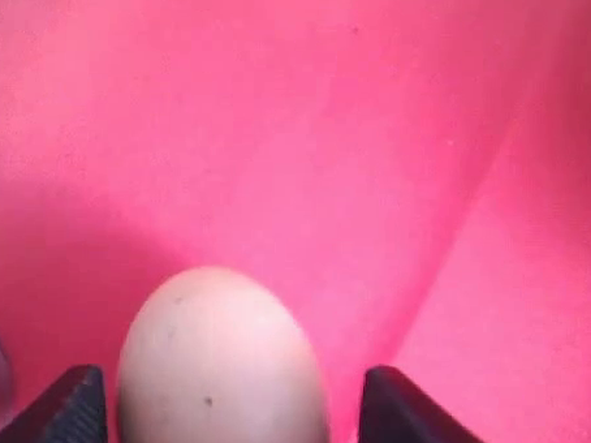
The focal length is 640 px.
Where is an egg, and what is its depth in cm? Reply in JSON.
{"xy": [223, 418], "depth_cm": 10.5}
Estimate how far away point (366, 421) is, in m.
0.113
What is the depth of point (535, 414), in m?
0.144
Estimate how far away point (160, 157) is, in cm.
16.3
